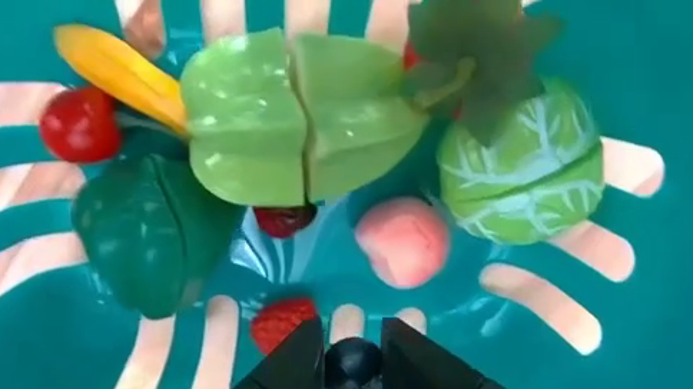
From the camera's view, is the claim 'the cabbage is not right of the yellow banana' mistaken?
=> yes
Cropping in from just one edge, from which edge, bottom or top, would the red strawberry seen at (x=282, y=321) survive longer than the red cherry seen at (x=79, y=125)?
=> top
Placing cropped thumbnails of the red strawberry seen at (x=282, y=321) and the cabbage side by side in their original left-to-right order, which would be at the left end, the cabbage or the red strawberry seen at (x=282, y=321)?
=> the red strawberry
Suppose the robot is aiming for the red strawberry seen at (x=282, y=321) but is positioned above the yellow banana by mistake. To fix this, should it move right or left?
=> right
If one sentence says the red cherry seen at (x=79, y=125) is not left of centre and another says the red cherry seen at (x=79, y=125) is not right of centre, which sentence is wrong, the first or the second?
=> the first
